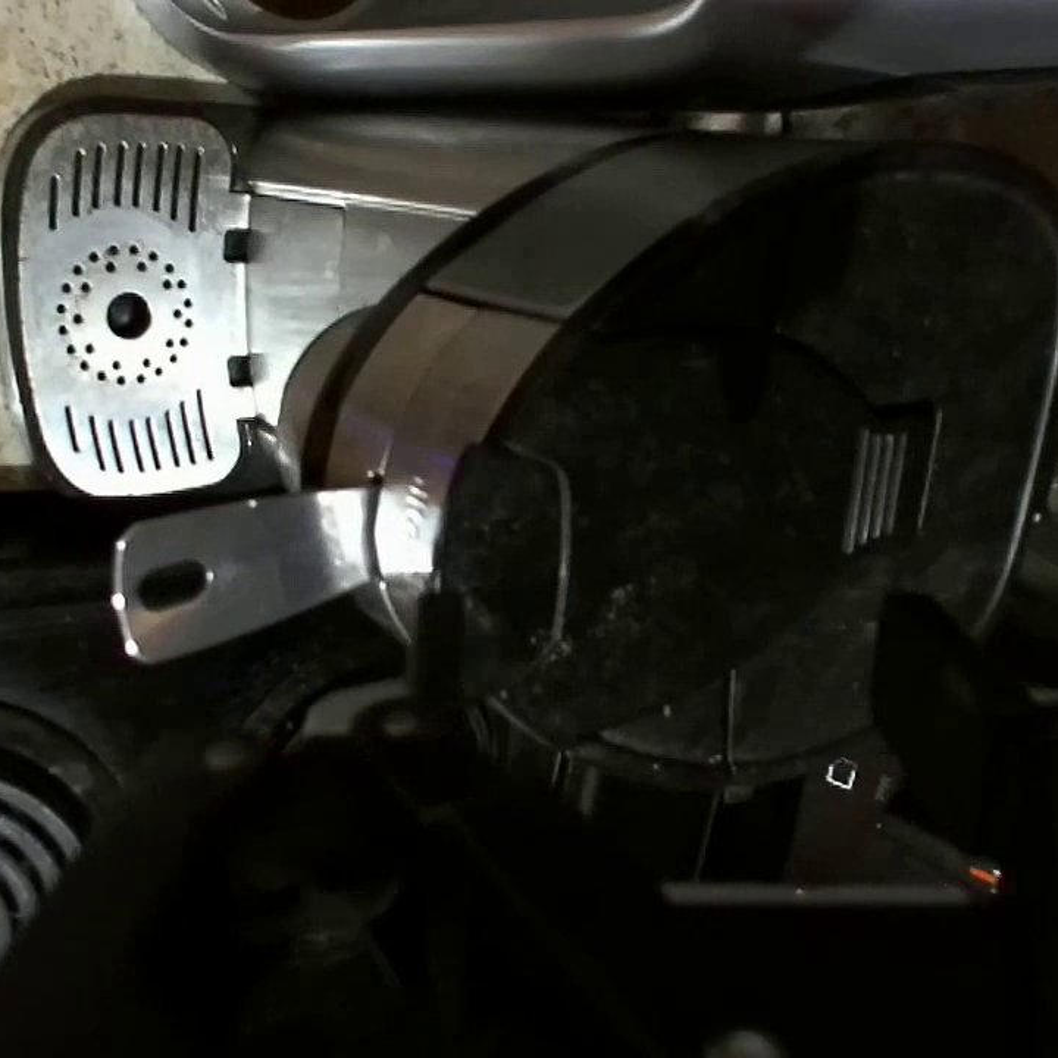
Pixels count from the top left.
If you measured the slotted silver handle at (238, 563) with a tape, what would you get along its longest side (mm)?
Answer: It's 51 millimeters long.
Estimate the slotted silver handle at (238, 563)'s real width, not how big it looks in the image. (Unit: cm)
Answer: It measures about 2.5 centimeters.
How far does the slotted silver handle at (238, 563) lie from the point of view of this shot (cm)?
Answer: That's 19.9 centimeters.
